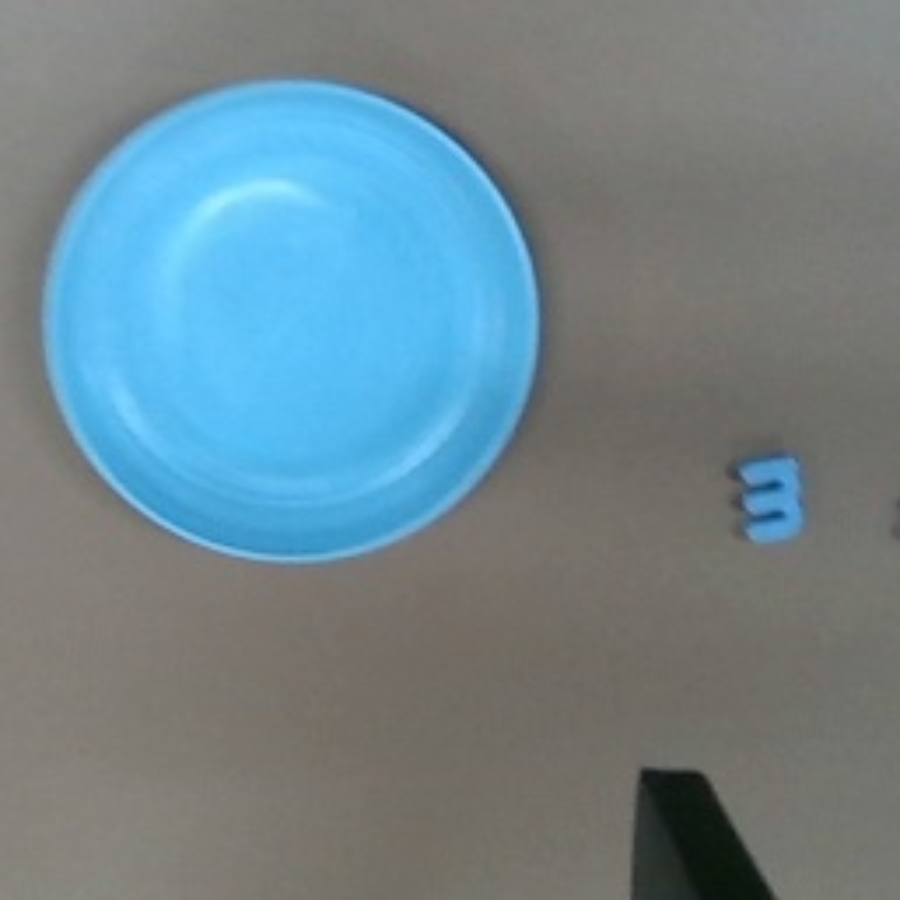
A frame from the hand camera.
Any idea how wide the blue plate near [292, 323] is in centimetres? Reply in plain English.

Side to side, the width of the blue plate near [292, 323] is about 20.2 cm.

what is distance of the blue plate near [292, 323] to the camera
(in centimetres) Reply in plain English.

The blue plate near [292, 323] lies at roughly 57.3 cm from the camera.

